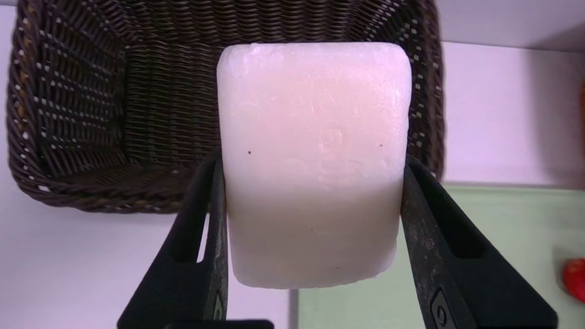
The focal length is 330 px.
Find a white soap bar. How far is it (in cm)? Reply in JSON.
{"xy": [316, 96], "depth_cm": 10.7}
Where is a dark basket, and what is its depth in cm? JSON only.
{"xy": [117, 45], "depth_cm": 30.9}
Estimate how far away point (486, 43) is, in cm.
37.8
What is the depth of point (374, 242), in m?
0.12
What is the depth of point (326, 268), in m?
0.12
